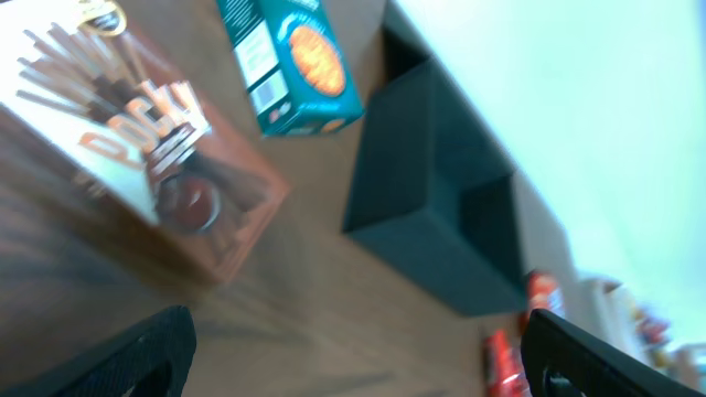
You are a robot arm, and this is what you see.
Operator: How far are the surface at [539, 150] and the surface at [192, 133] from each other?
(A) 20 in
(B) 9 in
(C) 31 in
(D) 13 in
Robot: C
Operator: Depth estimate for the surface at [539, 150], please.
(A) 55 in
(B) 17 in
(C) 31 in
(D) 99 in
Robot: C
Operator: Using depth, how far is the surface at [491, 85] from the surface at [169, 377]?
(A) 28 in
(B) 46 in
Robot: A
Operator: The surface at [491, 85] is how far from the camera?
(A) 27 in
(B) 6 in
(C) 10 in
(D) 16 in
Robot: A
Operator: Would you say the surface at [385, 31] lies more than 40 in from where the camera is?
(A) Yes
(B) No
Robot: B
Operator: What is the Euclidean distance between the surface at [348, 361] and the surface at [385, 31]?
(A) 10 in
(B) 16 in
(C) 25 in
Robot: B
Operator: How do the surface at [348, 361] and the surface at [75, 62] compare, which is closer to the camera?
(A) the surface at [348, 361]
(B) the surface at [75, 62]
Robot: B
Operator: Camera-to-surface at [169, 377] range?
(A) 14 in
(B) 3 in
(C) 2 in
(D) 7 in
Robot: B
